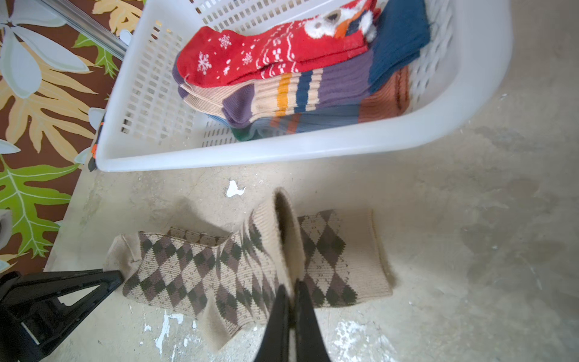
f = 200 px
Can you tell if the basket located at (281, 153) is closer to the camera than the spot at (312, 112)? yes
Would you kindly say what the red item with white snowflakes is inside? The white basket.
Work out how far the basket located at (281, 153) is from the argyle sock located at (219, 266). (in inches) 6.3 inches
Looking at this photo, what's the depth of the spot at (412, 235), in inches? 6.3 inches
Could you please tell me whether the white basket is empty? No, it isn't empty.
Find the depth of the argyle sock located at (219, 266). (in inches) 8.4 inches
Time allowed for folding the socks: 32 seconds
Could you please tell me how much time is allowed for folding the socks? The time allowed for folding the socks is 32 seconds.
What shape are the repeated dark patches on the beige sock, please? Diamond-shaped.
